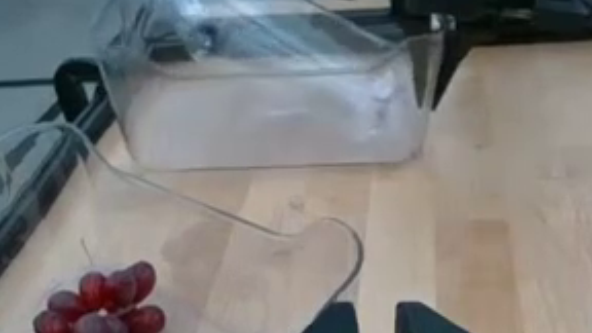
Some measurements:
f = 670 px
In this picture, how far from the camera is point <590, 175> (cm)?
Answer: 47.6 centimetres or so.
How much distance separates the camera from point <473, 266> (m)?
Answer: Estimated at 0.414 metres.
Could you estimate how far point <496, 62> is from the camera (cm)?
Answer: It's roughly 64.4 centimetres from the lens.
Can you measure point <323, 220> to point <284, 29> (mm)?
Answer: I get 141 millimetres.
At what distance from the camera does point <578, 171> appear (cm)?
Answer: Roughly 48.0 centimetres from the viewpoint.
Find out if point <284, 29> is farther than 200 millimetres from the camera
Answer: yes
